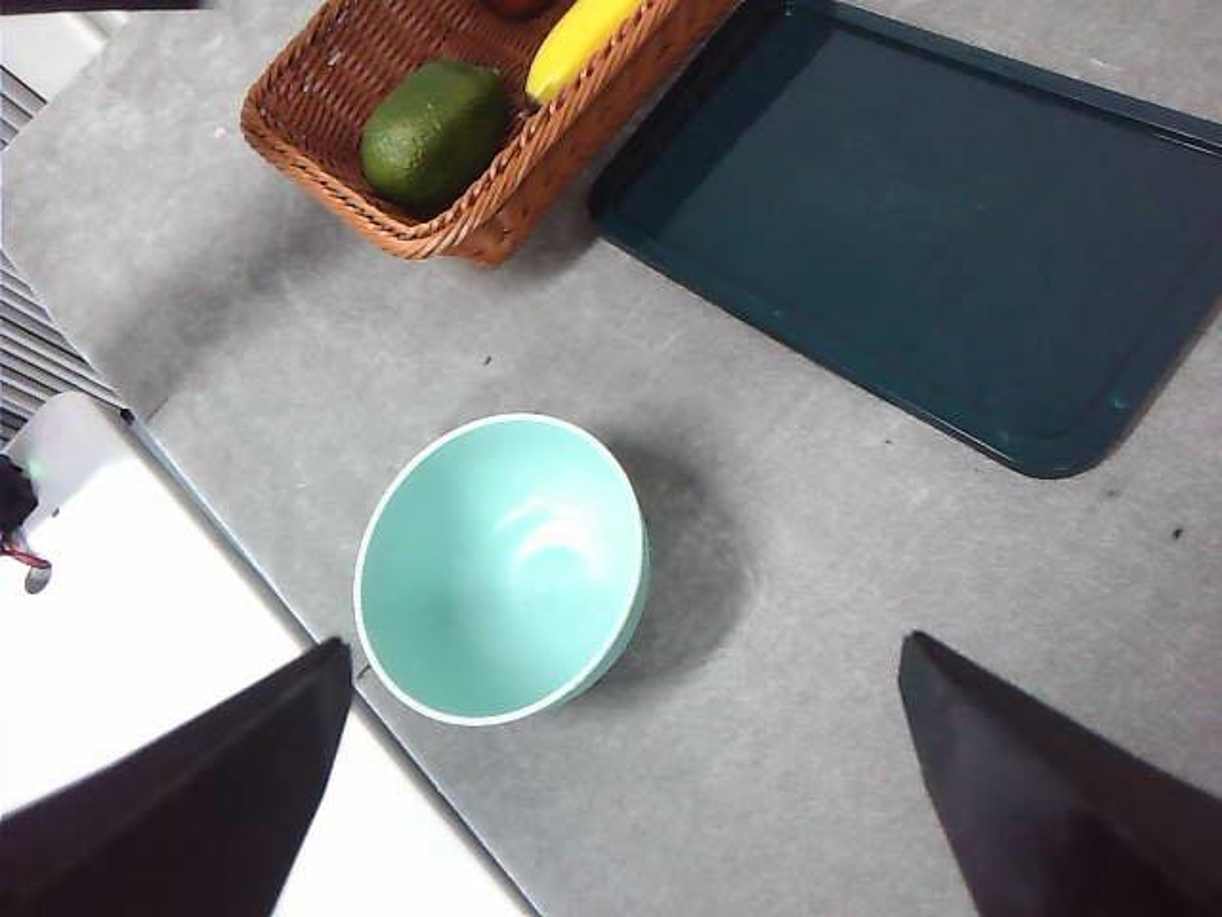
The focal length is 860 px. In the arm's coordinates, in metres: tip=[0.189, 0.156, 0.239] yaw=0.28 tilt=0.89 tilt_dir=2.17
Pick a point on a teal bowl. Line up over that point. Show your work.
Teal bowl: pixel (501, 566)
Going straight down, the gripper lands at: (846, 798)
Gap right in the picture ≈ -0.139 m
Gap up in the picture ≈ 0.096 m
Picture right, in the arm's axes = (cos(yaw), sin(yaw)) = (cos(0.28), sin(0.28)) = (0.961, 0.276)
Picture up, in the arm's axes = (-sin(yaw), cos(yaw)) = (-0.276, 0.961)
Move = gap right × picture right + gap up × picture up = -0.139 × (0.961, 0.276) + 0.096 × (-0.276, 0.961) = (-0.160, 0.054) m
Target = tip + move = (0.189, 0.156) + (-0.160, 0.054) = (0.029, 0.210) m
Distance to move = √((-0.160)² + 0.054²) = 0.169 m
Lined up already (within 0.02 m)? 0.169 ≥ 0.02, so no
